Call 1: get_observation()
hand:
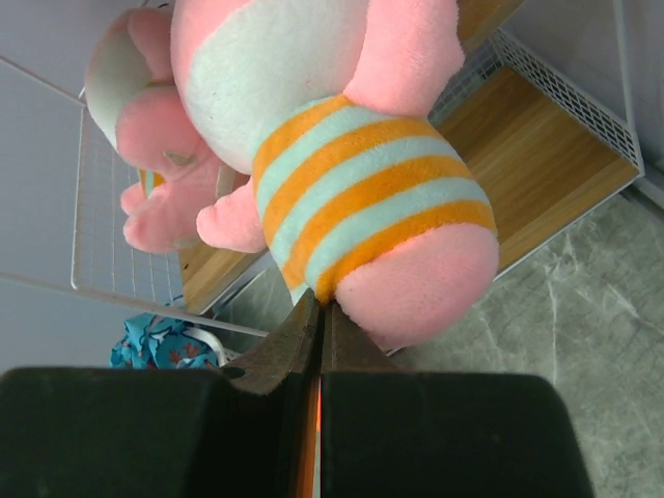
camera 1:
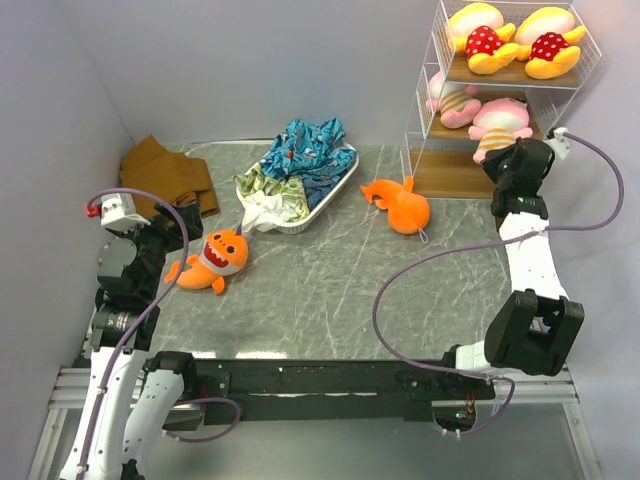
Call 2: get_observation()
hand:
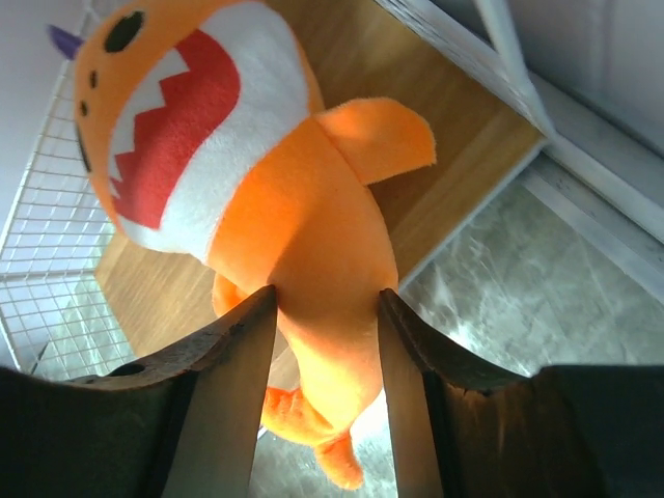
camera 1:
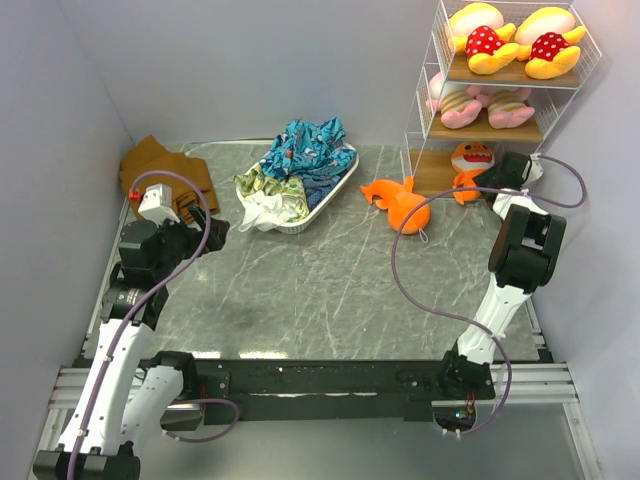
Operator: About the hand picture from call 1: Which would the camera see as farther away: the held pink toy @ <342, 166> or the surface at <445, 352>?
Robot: The surface at <445, 352>
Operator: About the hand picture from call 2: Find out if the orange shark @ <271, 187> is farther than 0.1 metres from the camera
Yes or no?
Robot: Yes
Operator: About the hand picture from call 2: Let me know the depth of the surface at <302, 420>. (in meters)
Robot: 0.168 metres
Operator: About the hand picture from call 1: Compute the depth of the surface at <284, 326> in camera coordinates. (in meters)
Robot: 0.104 metres
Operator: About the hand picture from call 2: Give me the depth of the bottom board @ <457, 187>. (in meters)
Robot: 0.178 metres
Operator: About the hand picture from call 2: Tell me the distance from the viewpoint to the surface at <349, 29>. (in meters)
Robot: 0.202 metres
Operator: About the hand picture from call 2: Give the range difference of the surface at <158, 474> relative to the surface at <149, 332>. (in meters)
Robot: -0.237 metres
